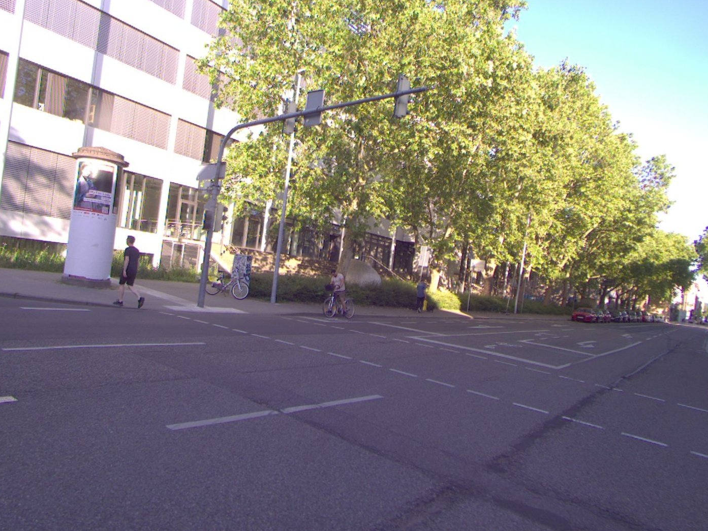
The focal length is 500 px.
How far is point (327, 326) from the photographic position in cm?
1411

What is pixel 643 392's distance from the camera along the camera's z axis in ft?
34.2

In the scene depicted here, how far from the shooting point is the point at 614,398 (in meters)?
9.20

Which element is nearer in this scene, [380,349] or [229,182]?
[380,349]

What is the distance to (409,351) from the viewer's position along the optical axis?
438 inches

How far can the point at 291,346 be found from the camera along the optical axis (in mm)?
9656

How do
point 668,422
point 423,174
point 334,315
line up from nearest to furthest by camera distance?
point 668,422
point 334,315
point 423,174

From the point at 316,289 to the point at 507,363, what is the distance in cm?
1107

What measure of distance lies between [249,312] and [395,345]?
556 centimetres

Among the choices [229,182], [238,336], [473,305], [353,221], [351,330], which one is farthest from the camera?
[473,305]

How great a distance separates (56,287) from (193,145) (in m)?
18.7

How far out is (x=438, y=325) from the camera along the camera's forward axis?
815 inches

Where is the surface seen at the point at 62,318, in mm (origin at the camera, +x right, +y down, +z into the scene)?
(-5487, 968, 9106)

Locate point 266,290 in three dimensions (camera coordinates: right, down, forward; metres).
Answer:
(-3.41, 0.95, 19.22)

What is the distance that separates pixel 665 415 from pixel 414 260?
43.5 m

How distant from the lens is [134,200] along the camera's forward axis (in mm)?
28486

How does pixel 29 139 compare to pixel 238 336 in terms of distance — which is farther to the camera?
pixel 29 139

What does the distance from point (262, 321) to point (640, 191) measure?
151 feet

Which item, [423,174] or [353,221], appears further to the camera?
[423,174]

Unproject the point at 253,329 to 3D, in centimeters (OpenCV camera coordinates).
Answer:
(-233, 143, 1143)

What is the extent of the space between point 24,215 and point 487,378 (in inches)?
912

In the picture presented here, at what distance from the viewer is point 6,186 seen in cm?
2242

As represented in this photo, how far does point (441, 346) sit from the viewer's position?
12.8 m
